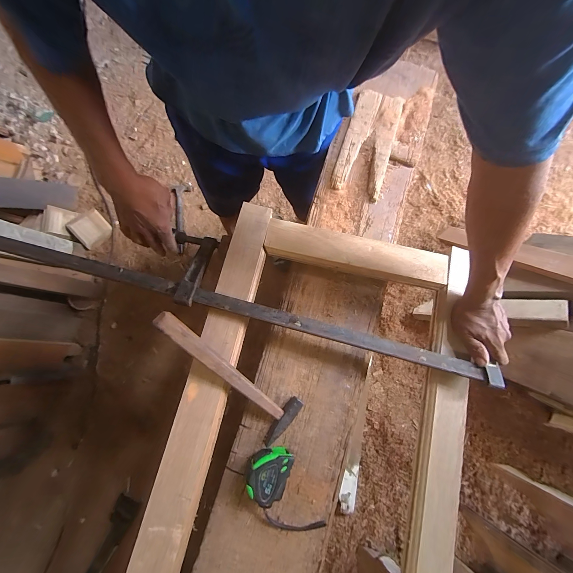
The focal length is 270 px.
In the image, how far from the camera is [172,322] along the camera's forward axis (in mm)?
405

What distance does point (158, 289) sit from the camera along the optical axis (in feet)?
1.52

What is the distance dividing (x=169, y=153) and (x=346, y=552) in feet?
5.78

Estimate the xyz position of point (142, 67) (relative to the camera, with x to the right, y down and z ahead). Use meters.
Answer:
(-0.840, -1.279, 1.562)

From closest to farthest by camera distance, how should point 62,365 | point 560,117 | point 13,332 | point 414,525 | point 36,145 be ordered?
point 560,117
point 414,525
point 13,332
point 62,365
point 36,145

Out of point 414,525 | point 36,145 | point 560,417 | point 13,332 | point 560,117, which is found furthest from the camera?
point 36,145

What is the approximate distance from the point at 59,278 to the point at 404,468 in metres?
1.44

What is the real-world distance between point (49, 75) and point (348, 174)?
50.3 cm

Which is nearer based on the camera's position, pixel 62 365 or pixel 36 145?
pixel 62 365

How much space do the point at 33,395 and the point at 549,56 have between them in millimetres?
1432

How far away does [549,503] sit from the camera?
2.348 ft

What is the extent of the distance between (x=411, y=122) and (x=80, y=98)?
638 mm

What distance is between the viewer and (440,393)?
0.47 meters

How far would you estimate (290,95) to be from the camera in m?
0.35

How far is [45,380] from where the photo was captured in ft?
3.18

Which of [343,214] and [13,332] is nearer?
[343,214]

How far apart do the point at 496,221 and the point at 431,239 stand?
36.45 inches

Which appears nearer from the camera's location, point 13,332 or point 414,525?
point 414,525

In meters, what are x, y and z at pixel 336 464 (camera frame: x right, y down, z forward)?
(0.088, 0.312, 0.469)

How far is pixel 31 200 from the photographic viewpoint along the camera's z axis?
1119mm

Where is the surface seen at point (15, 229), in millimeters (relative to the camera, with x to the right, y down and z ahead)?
(-961, -203, 949)

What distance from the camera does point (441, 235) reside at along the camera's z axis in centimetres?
122.8

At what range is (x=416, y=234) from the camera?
125.4cm
